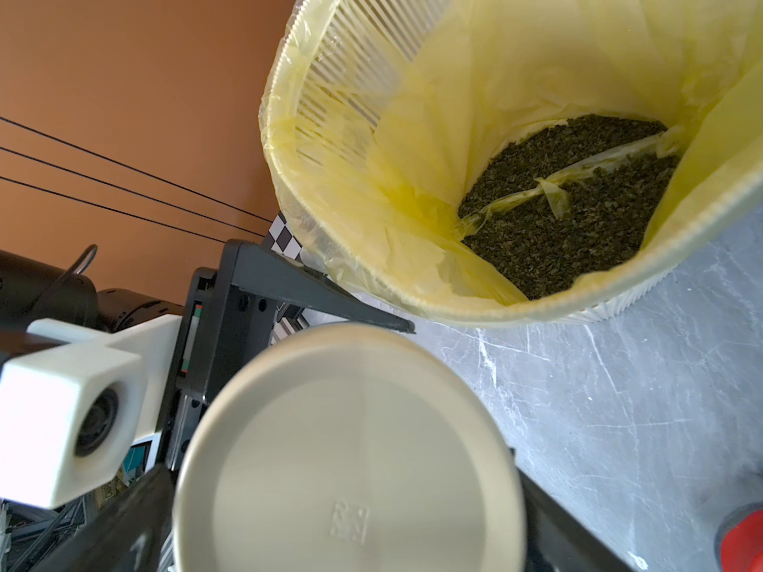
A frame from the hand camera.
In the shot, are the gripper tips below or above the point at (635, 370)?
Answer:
below
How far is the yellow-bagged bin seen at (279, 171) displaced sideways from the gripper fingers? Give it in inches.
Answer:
1.4 inches left
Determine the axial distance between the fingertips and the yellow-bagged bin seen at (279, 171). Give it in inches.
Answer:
6.3 inches
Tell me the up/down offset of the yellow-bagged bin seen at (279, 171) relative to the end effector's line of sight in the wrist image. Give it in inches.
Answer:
2.2 inches up
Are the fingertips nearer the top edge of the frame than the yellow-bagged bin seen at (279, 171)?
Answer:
no
